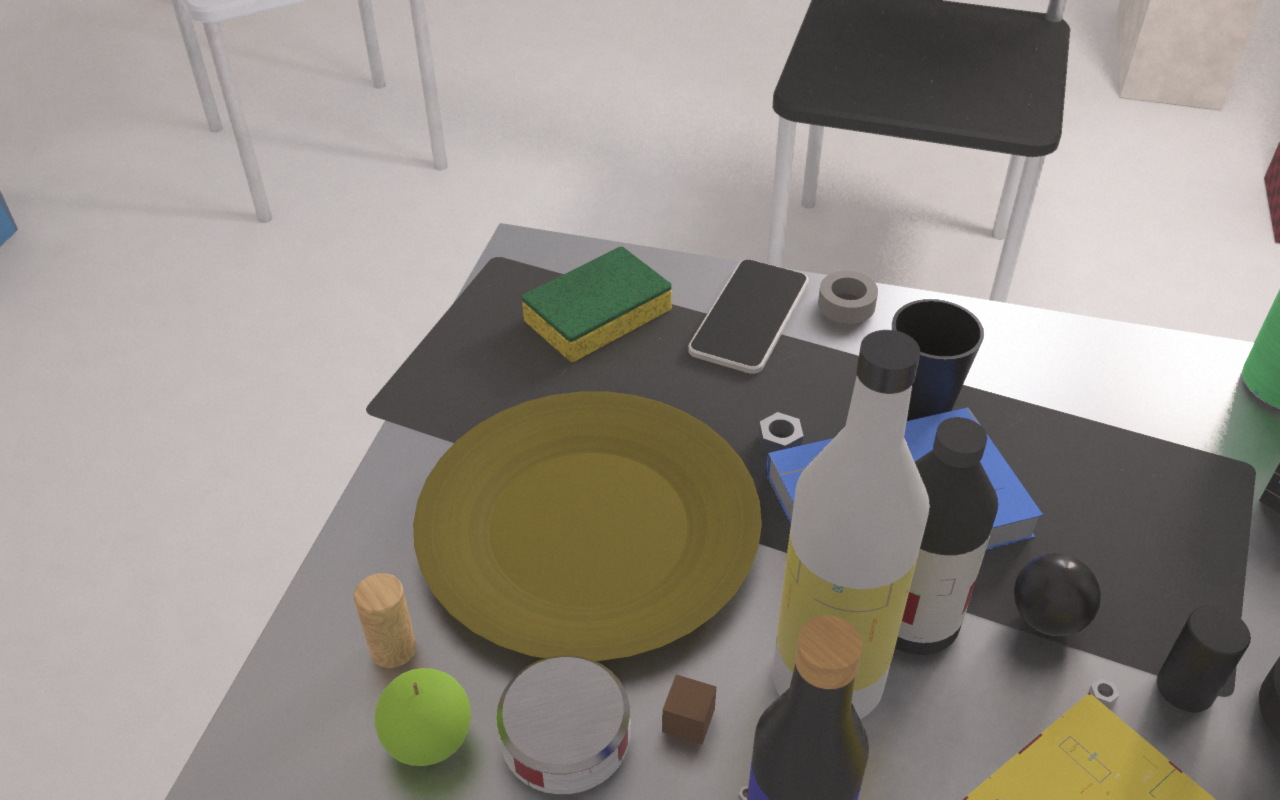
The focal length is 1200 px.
Estimate depth: the nut @ 780,427.
A) 0.976 meters B) 1.722 meters C) 3.039 meters
A

How far is the point at 519,390 away from the point at 453,732?
A) 0.346 meters B) 0.866 meters C) 0.547 meters
A

please estimate depth for the bottle @ 858,522
A) 0.226 meters B) 0.658 meters C) 0.323 meters D) 0.461 meters
B

Does the cup @ 939,338 or the point at 381,215 sit farther from the camera?
A) the cup @ 939,338 B) the point at 381,215
B

Camera distance of the point at 519,390?
A) 0.541 meters B) 1.921 meters C) 1.019 meters
C

Is it more than 1.1 meters from the camera to the point at 579,741?
A) Yes B) No
B

Depth reading at the point at 594,638?
A) 0.169 meters B) 0.826 meters C) 0.287 meters D) 0.487 meters
B

Of the point at 777,255 and the point at 453,732, is the latter farther from the camera?
A) No B) Yes
A

